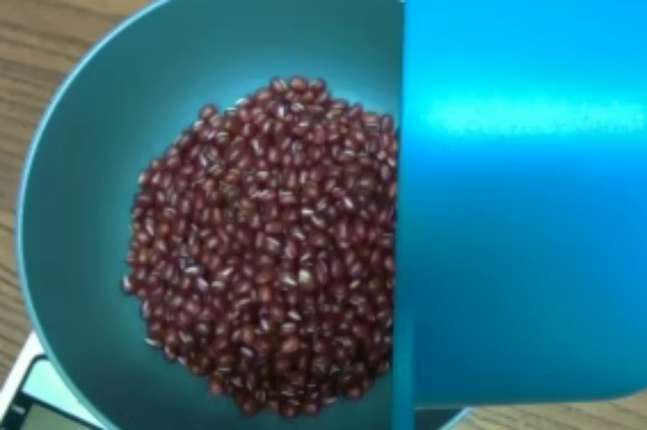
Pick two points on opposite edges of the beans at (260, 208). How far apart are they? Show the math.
Physical span ≈ 12.7 cm
Edges: (254, 414), (265, 84)
Span in pixels = √((265 - 254)² + (414 - 84)²) = 330 px
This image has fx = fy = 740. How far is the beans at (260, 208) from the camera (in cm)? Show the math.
Distance = focal length × physical span / span in pixels = 740 × 12.7 / 330 = 28.5 cm
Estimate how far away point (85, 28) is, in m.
0.34
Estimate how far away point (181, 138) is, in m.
0.28
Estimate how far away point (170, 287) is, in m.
0.27
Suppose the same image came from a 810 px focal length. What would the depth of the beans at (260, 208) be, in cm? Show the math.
Distance = focal length × physical span / span in pixels = 810 × 12.7 / 330 = 31.2 cm
